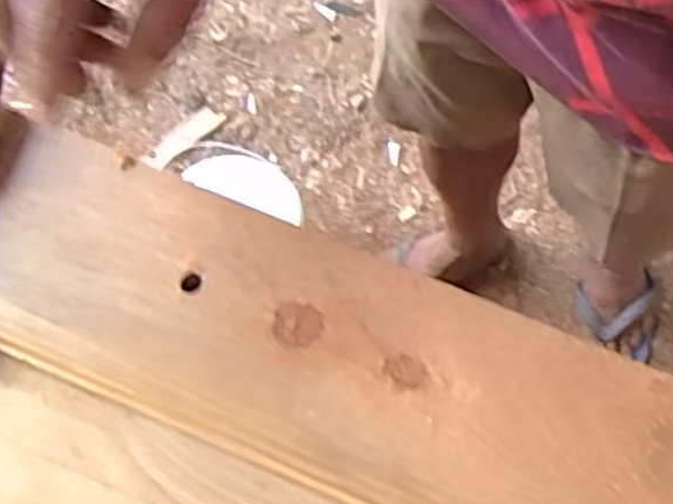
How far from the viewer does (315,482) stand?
0.407 metres

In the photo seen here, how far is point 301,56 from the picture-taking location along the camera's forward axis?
4.473ft

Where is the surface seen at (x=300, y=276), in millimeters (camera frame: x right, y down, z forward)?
(-17, 12, 424)

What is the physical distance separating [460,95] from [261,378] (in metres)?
0.377

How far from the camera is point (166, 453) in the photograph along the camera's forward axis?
0.426 metres

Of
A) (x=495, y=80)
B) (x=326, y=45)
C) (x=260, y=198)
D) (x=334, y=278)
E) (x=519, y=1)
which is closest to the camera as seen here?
(x=334, y=278)

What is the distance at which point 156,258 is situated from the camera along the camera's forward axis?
17.28 inches

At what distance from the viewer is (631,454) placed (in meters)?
0.386

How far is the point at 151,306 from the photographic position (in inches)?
17.05

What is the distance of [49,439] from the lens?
0.437 meters

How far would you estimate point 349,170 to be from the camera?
1295 mm

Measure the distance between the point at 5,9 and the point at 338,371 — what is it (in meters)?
0.213

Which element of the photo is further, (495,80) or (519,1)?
(495,80)

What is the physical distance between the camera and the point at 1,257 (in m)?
0.447

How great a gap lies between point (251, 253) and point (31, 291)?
11.0 centimetres

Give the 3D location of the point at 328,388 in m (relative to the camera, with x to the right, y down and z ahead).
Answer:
(-0.003, 0.066, 0.412)

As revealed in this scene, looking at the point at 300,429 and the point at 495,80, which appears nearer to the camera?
the point at 300,429

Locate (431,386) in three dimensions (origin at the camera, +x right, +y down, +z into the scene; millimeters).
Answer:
(47, 65, 406)

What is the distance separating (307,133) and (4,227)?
0.899 metres

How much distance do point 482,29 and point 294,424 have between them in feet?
1.013

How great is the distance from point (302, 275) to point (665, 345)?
888 mm

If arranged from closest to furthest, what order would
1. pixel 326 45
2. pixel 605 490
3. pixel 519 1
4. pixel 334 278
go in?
pixel 605 490, pixel 334 278, pixel 519 1, pixel 326 45
